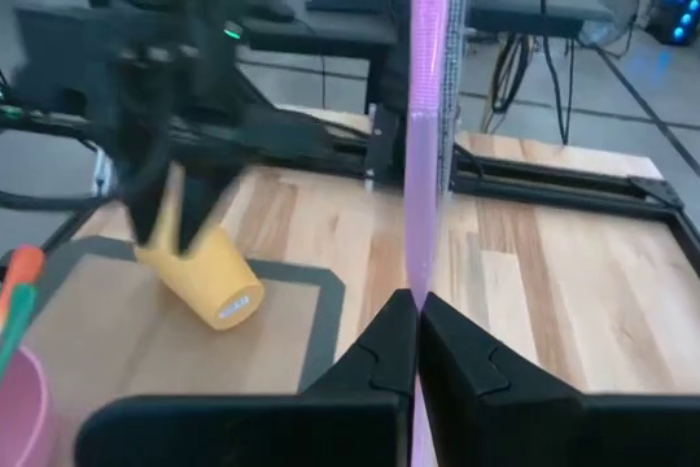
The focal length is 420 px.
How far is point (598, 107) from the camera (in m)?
2.90
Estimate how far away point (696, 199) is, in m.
2.20
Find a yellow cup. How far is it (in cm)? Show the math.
Pixel: (209, 276)
Edges: (175, 292), (226, 236)
Apparent span = sqrt((226 - 175)^2 + (292 - 236)^2) = 76 px
True span: about 6.7 cm
Depth = focal length * true span / apparent span = 420 * 6.7 / 76 = 37.0 cm
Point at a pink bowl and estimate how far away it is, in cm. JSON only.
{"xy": [16, 439], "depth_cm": 28.6}
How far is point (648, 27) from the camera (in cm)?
412.1
